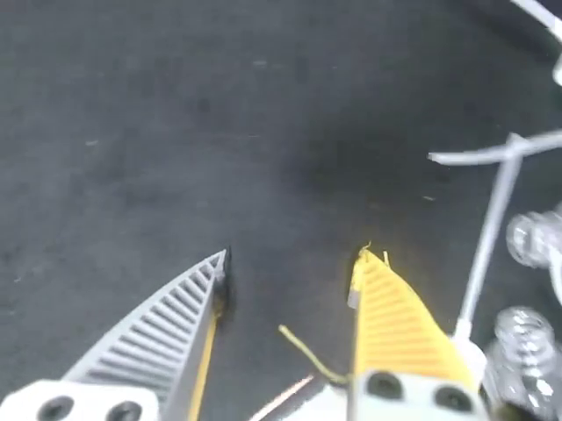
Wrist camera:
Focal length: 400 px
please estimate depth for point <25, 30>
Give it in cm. 14.5
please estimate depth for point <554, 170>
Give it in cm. 15.7
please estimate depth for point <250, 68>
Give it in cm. 14.7
